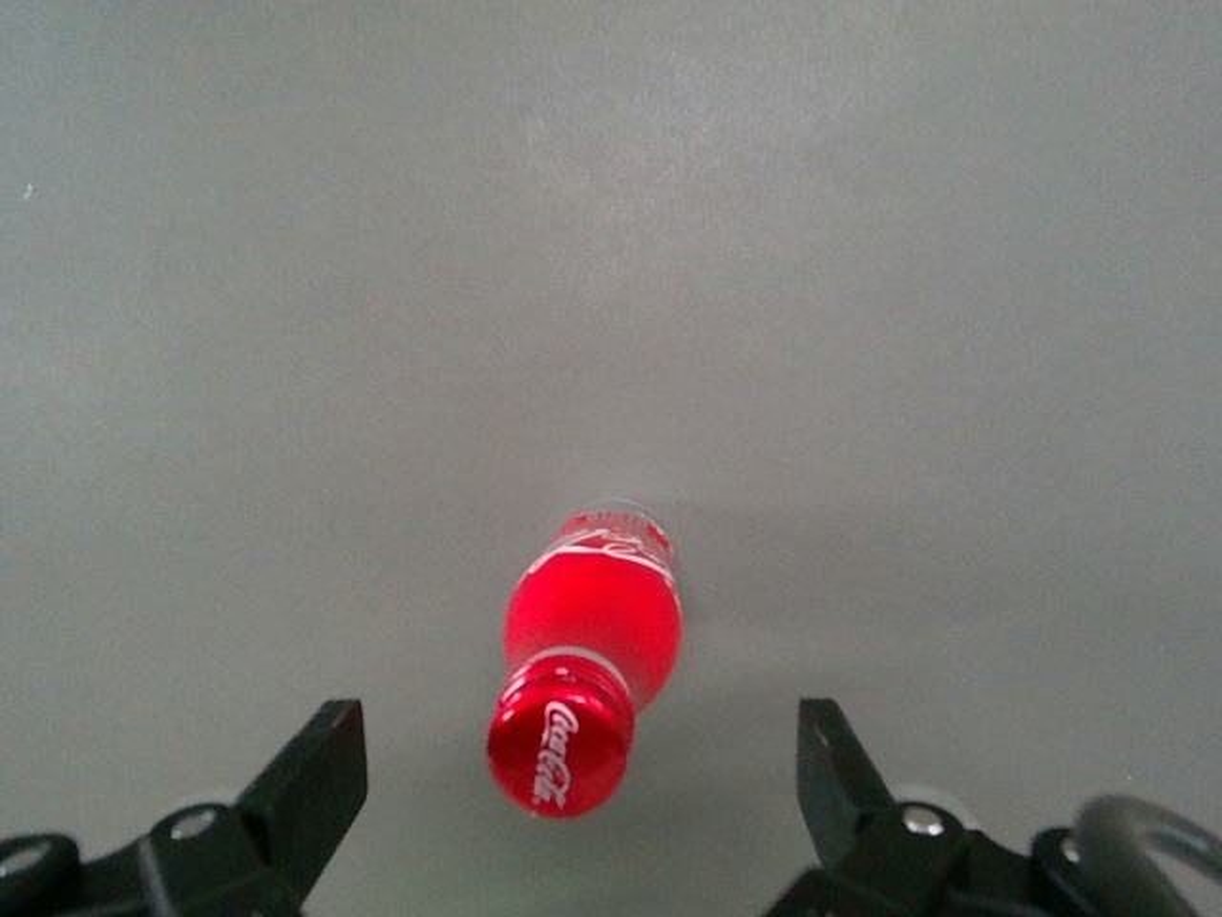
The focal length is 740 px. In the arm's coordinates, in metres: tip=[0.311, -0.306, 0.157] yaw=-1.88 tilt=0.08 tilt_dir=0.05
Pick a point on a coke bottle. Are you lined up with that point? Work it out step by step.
Coke bottle: at (592, 619)
Going straight down, the gripper lands at: (573, 712)
Error right in the image ≈ 0.003 m
Error up in the image ≈ 0.015 m
Image right, in the arm's axes = (cos(yaw), sin(yaw)) = (cos(-1.88), sin(-1.88)) = (-0.304, -0.953)
Image up, in the arm's axes = (-sin(yaw), cos(yaw)) = (0.953, -0.304)
Move = error right × image right + error up × image up = 0.003 × (-0.304, -0.953) + 0.015 × (0.953, -0.304) = (0.013, -0.007) m
New position = tip + move = (0.311, -0.306) + (0.013, -0.007) = (0.324, -0.313) m
Length of the move = √(0.013² + (-0.007)²) = 0.015 m
Lined up (within 0.02 m)? 0.015 < 0.02, so yes
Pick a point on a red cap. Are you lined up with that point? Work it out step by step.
Red cap: at (562, 725)
Going straight down, the gripper lands at: (573, 712)
Error right in the image ≈ 0.001 m
Error up in the image ≈ 0.008 m
Image right, in the arm's axes = (cos(yaw), sin(yaw)) = (cos(-1.88), sin(-1.88)) = (-0.304, -0.953)
Image up, in the arm's axes = (-sin(yaw), cos(yaw)) = (0.953, -0.304)
Move = error right × image right + error up × image up = 0.001 × (-0.304, -0.953) + 0.008 × (0.953, -0.304) = (0.007, -0.003) m
New position = tip + move = (0.311, -0.306) + (0.007, -0.003) = (0.318, -0.309) m
Length of the move = √(0.007² + (-0.003)²) = 0.008 m
Lined up (within 0.02 m)? 0.008 < 0.02, so yes
